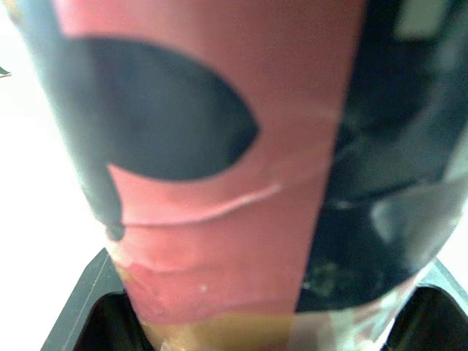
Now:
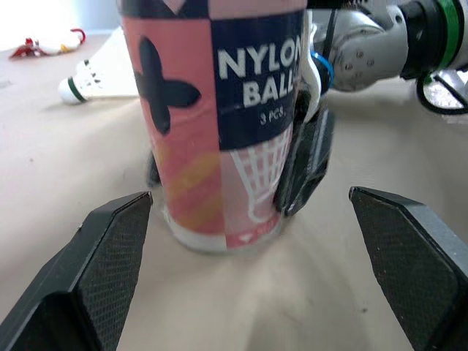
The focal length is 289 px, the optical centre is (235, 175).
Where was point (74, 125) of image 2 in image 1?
out of view
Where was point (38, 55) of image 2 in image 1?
out of view
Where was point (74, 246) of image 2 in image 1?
on the gripper
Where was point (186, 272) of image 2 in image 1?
out of view
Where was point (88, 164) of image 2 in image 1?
out of view
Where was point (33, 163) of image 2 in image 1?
out of view
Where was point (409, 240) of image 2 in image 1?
on the gripper
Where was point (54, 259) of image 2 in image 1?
on the gripper
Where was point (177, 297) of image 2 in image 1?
out of view
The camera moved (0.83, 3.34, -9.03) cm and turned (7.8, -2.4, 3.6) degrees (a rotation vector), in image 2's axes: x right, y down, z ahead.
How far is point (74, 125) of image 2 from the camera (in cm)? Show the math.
Same point in image 1: out of view, so can't triangulate
Depth by eye ~ 26.6 cm
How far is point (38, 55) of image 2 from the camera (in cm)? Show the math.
Same point in image 1: out of view, so can't triangulate
Depth by eye ~ 53.2 cm
